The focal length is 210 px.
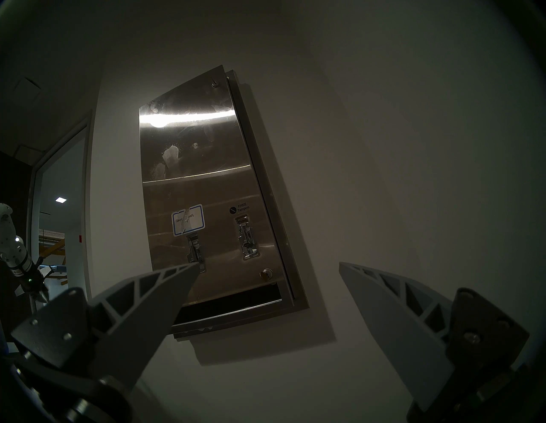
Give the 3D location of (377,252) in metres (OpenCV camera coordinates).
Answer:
(0.217, 0.085, 0.403)

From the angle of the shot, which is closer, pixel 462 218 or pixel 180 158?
pixel 462 218

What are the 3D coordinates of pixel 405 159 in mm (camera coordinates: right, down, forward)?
(299, -111, 424)

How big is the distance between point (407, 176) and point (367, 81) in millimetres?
271

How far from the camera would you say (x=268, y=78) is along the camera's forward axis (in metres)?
0.574

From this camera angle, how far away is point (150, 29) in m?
0.840

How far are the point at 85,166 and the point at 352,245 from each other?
1513 millimetres

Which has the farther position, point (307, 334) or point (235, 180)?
point (235, 180)

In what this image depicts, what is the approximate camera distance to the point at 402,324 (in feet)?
0.208

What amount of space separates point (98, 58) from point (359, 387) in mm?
1957

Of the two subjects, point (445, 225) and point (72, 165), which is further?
point (72, 165)

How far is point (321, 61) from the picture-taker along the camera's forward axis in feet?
1.781

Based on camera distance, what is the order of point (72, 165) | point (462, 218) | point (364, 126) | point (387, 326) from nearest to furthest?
point (387, 326) → point (462, 218) → point (364, 126) → point (72, 165)

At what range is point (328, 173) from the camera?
1.532 ft

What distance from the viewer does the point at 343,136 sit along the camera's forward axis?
0.478m

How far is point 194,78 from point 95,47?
115.6cm

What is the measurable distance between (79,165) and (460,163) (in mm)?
3070

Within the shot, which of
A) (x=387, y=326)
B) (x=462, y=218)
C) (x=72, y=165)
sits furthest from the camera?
(x=72, y=165)

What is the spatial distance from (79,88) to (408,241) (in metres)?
1.986

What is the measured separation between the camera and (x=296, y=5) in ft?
2.032

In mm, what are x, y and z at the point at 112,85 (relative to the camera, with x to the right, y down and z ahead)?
(-706, -560, 788)

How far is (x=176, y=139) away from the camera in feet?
1.763

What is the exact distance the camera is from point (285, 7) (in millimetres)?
639
